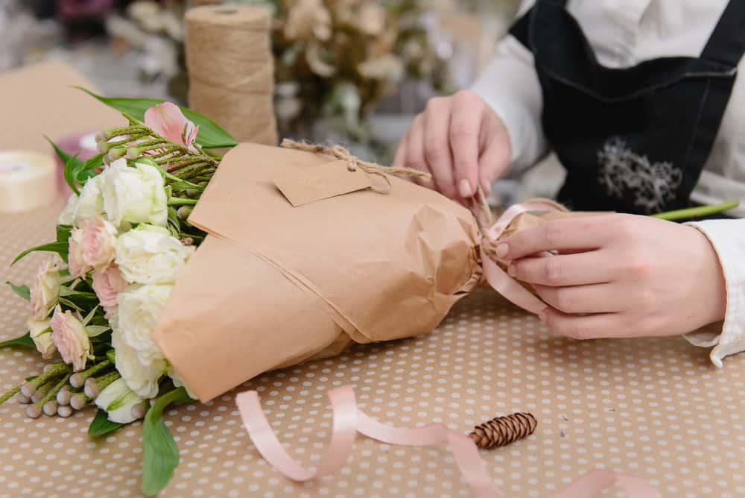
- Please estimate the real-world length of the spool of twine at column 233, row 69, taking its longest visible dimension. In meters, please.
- 0.137 m
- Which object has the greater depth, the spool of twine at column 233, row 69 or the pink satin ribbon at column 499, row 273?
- the spool of twine
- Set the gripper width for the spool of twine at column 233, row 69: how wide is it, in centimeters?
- 8.3 cm
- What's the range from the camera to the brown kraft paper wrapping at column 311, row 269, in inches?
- 31.6 in
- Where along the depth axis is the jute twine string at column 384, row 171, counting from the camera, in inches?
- 35.4 in
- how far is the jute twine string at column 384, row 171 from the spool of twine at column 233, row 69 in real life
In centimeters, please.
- 32.2 cm
